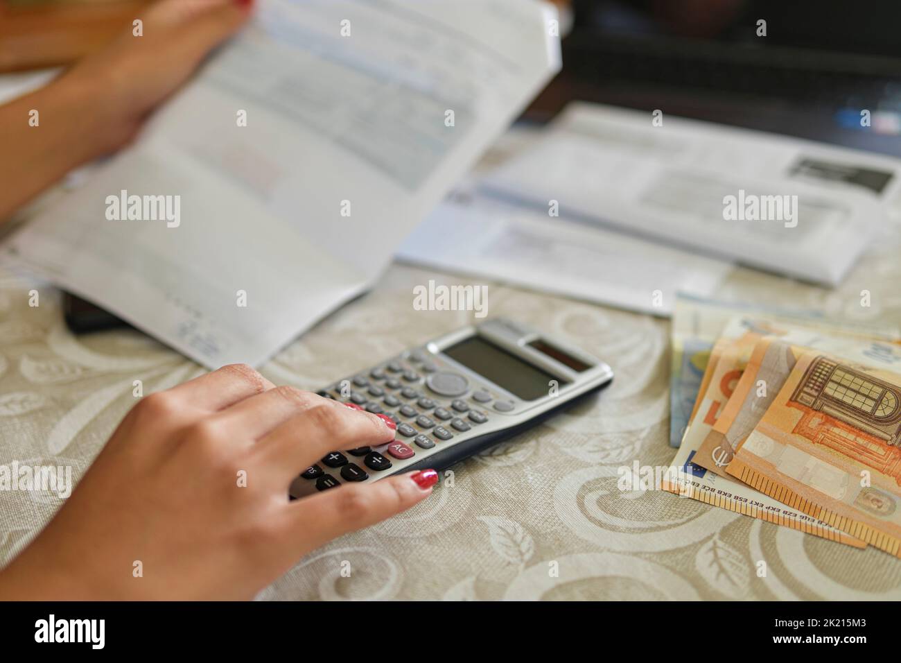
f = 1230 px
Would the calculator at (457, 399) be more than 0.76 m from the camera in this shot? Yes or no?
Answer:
No
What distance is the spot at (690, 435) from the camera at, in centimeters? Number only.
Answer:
47.4
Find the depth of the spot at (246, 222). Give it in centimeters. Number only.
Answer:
59.8
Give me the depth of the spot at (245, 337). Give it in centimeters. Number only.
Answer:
54.1
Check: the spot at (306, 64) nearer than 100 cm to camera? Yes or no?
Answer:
Yes
